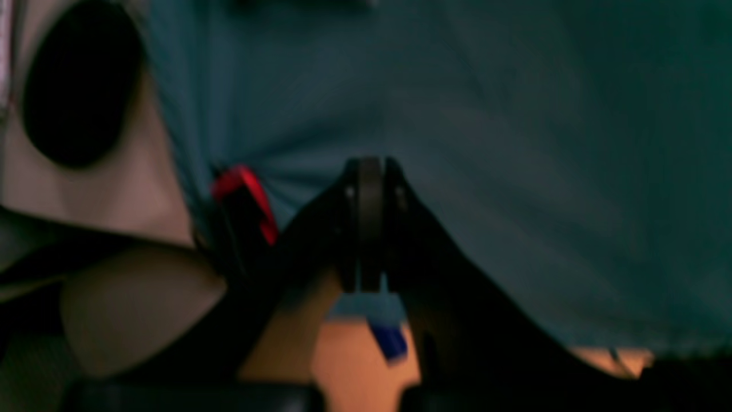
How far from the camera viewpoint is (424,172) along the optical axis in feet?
0.505

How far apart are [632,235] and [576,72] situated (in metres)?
0.075

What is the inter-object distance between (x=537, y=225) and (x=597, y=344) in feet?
0.214

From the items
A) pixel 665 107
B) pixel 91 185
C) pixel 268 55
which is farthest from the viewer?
pixel 91 185

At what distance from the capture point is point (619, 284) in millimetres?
140

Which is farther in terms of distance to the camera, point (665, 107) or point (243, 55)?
point (243, 55)

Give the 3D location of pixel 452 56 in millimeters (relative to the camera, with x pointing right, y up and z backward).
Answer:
(36, 70, -141)

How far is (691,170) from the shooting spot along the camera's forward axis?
0.125 metres

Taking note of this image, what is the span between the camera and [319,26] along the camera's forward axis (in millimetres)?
155

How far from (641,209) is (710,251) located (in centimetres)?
3.2

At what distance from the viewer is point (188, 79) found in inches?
6.59

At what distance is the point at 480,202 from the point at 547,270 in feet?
0.148

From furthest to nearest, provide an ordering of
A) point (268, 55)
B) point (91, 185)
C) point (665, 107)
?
point (91, 185) > point (268, 55) > point (665, 107)

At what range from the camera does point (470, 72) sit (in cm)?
14.1

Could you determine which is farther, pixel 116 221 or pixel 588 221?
pixel 116 221

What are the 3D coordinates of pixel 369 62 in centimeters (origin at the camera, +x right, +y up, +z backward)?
(-0.1, 7.1, -15.1)

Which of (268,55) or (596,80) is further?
(268,55)

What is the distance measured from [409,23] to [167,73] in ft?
0.415

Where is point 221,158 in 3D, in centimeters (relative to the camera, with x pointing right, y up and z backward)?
(-8.8, 3.0, -18.1)

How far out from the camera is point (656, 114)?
125mm

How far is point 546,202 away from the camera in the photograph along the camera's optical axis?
142mm

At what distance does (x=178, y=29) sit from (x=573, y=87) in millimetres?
193

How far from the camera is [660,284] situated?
13.5 centimetres
